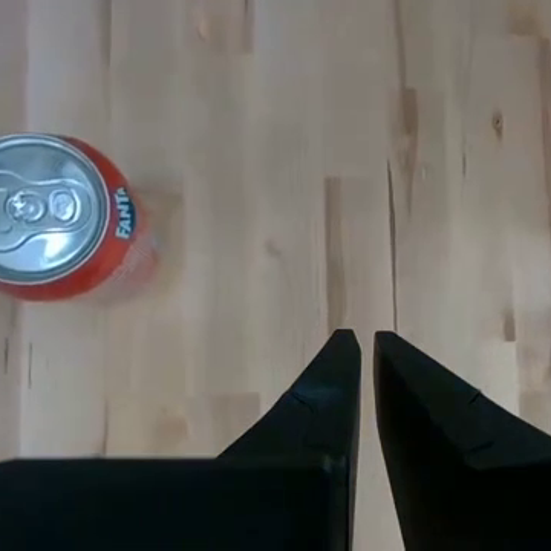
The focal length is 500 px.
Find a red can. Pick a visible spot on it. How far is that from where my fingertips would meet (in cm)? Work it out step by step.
Where the fingertips would meet: pixel (378, 354), depth ≈ 10.9 cm
Red can: pixel (48, 228), depth ≈ 17.4 cm
Forward = object depth − fingertip depth = 17.4 − 10.9 = 6.5 cm
Right of the fingertips ≈ -10.9 cm
Down from the fingertips ≈ -3.3 cm
Distance = √(forward² + right² + down²) = √(6.5² + (-10.9)² + (-3.3)²) = 13.1 cm
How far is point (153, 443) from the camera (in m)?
0.287
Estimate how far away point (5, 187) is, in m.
0.172
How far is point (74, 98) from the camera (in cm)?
29.5
